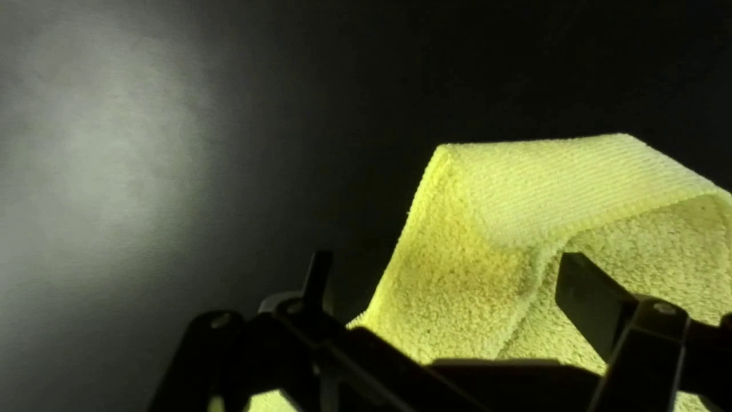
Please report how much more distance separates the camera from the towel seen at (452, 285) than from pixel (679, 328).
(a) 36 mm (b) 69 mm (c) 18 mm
(b) 69 mm

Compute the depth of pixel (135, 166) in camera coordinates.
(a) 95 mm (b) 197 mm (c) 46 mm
(b) 197 mm

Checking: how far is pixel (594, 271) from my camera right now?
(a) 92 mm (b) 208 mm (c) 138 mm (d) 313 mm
(c) 138 mm

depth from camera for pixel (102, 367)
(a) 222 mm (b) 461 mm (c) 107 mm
(a) 222 mm

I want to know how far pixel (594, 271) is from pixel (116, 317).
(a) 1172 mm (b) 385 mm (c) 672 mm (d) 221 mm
(d) 221 mm

